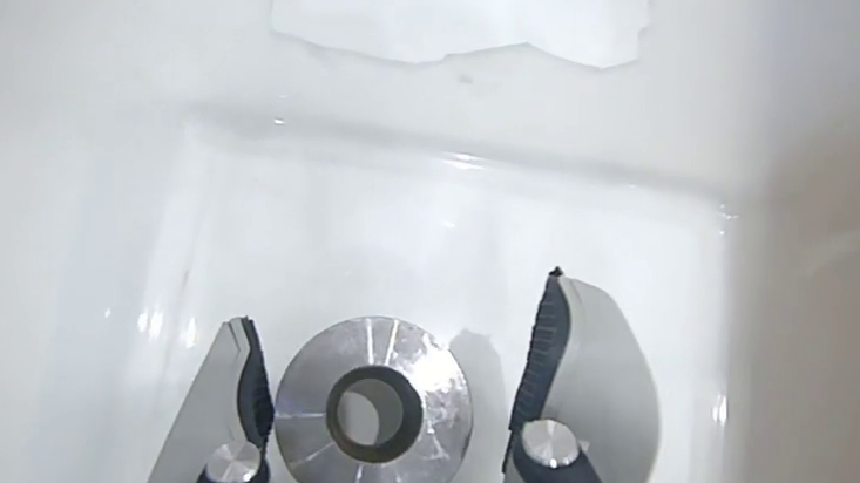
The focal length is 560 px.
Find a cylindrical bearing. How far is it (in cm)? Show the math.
Location: (372, 406)
Edges: (276, 416), (472, 416)
Apparent span = 472 − 276 = 196 px
Real span ≈ 3.7 cm
Distance from the camera = focal length × real span / apparent span = 560 × 3.7 / 196 = 10.6 cm
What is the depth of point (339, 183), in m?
0.167
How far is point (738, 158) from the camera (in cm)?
15.4
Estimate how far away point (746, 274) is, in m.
0.166
